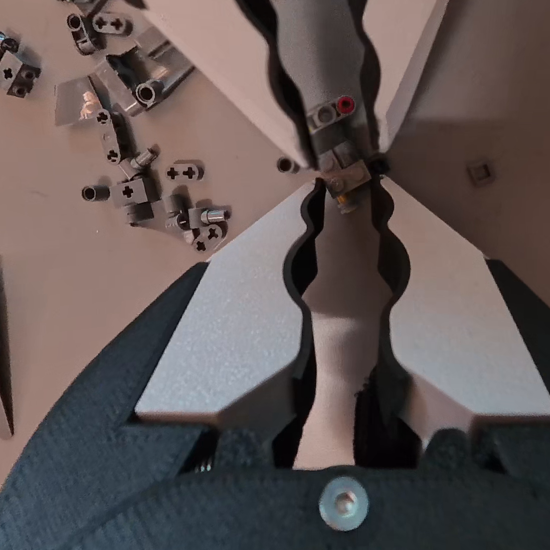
estimated depth of the point at (256, 274):
93 millimeters.
estimated depth of the point at (117, 3):
170 millimeters.
estimated depth of the point at (158, 287):
192 millimeters.
